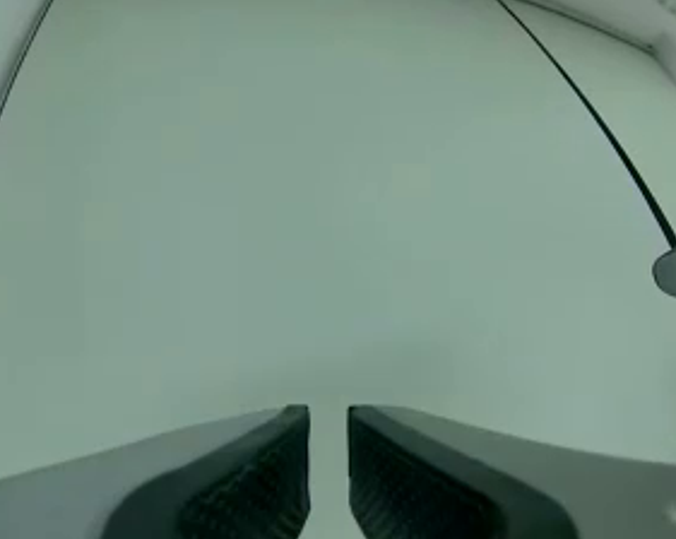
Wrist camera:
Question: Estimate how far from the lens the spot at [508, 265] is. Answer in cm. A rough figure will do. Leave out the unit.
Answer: 68

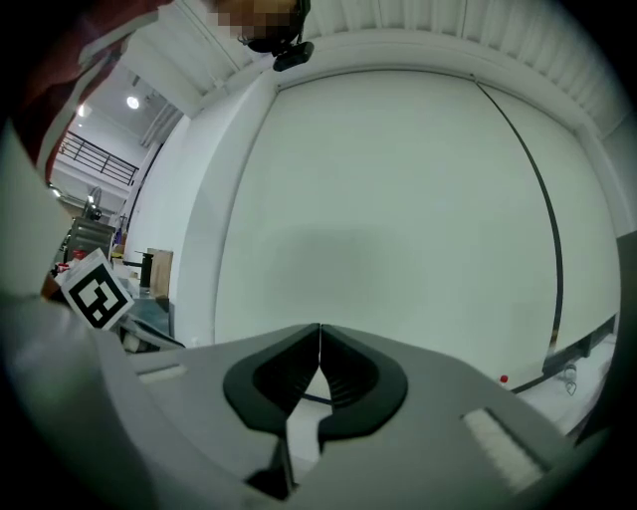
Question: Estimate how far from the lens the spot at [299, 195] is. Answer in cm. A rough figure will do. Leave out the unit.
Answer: 62

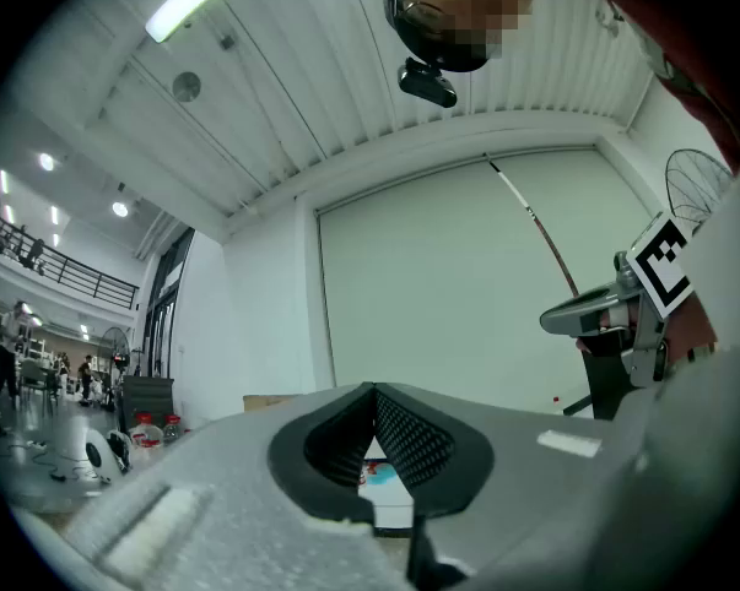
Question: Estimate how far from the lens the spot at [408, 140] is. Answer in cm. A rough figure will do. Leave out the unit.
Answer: 128

